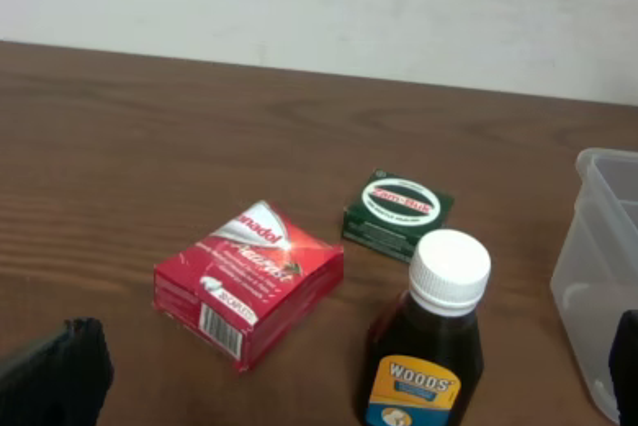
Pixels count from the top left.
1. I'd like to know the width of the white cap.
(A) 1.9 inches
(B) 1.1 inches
B
